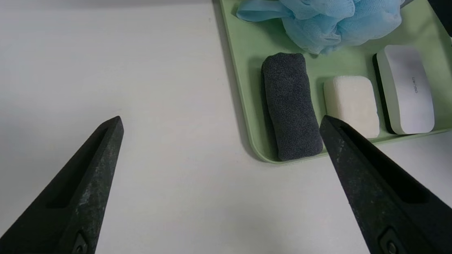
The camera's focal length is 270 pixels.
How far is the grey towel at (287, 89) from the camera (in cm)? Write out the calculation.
Real size: about 12.5 cm
Edge pixels: (280, 53), (301, 157)
Apparent size = sqrt((301 - 280)^2 + (157 - 53)^2) = 106 px
Distance from the camera = focal length * real size / apparent size = 270 * 12.5 / 106 = 31.8 cm
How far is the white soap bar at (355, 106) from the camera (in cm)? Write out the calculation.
Real size: about 6.5 cm
Edge pixels: (326, 111), (376, 103)
Apparent size = sqrt((376 - 326)^2 + (111 - 103)^2) = 51 px
Distance from the camera = focal length * real size / apparent size = 270 * 6.5 / 51 = 34.4 cm
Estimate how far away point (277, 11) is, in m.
0.322
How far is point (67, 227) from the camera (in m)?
0.072
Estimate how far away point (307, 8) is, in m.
0.295
